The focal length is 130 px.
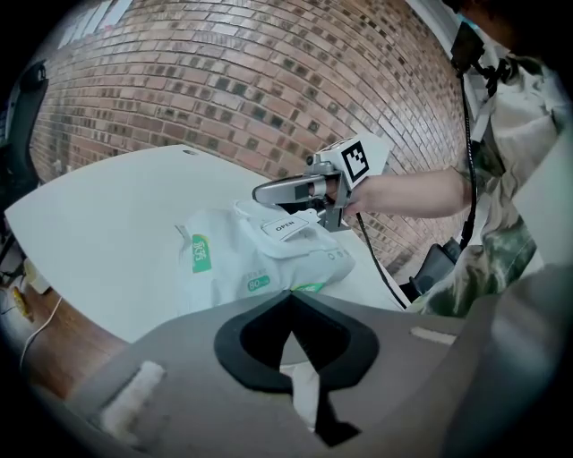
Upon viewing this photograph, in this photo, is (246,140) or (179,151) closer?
(179,151)

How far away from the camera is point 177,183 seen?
0.213 metres

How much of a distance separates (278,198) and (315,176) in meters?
0.065

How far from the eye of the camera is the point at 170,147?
1.106 feet

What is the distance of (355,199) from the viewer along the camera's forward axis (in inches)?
9.51

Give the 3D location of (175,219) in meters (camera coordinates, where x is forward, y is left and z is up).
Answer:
(0.152, 0.149, 0.009)

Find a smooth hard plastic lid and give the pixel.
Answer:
(287, 230)

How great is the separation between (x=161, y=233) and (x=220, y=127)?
49.8cm

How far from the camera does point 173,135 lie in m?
0.388

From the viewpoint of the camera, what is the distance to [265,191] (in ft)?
0.614

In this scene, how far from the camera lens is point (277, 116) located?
43.0 centimetres

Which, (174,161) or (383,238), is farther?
(383,238)

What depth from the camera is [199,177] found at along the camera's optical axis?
0.276 metres

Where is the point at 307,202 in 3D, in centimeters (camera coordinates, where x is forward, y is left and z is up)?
(21.8, -3.5, 3.9)

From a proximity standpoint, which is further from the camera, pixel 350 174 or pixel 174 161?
pixel 174 161

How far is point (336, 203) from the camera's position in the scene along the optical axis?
20.0 cm

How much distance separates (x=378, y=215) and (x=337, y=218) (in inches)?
28.15

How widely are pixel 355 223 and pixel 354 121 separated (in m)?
0.550
